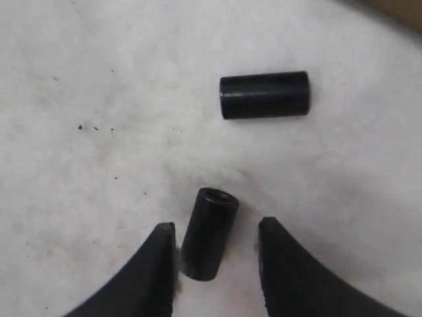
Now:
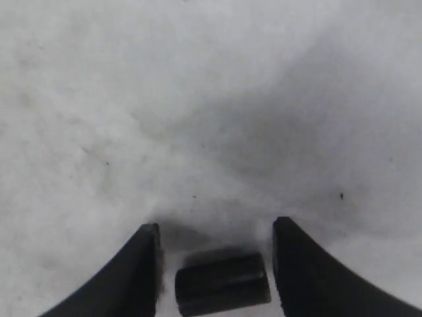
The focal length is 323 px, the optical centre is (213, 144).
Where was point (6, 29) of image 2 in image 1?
[160, 122]
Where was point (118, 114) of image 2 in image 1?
[223, 175]
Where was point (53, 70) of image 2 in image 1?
[184, 146]
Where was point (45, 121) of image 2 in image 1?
[174, 182]
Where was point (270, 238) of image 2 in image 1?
on the gripper
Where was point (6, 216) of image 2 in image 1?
hidden
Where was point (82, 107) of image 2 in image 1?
[199, 170]
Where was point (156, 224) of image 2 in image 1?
on the gripper
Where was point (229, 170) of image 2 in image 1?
[305, 220]
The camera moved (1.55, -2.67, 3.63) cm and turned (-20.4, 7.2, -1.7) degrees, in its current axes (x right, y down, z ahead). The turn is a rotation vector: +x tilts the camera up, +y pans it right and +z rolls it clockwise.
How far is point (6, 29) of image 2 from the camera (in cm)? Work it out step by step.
Match in image 1: (160, 122)
Lens distortion: small
Without the rotation = (160, 122) rotated by (20.4, -7.2, 1.7) degrees = (112, -7)
Disparity in x = 112 - 6 = 106 px
Pixels from centre = 112 - 213 = -101 px
Depth = (focal length * move right - pixels from centre * move ahead) / disparity = (323 * 1.55 - (-101) * 3.63) / 106 = (500.65 - (-366.63)) / 106 = 867.28 / 106 = 8.2 cm
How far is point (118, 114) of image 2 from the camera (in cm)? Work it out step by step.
Match in image 1: (223, 175)
Lens distortion: small
Without the rotation = (223, 175) rotated by (20.4, -7.2, 1.7) degrees = (182, 57)
Disparity in x = 182 - 118 = 64 px
Pixels from centre = 182 - 213 = -31 px
Depth = (focal length * move right - pixels from centre * move ahead) / disparity = (323 * 1.55 - (-31) * 3.63) / 64 = (500.65 - (-112.53)) / 64 = 613.18 / 64 = 9.6 cm
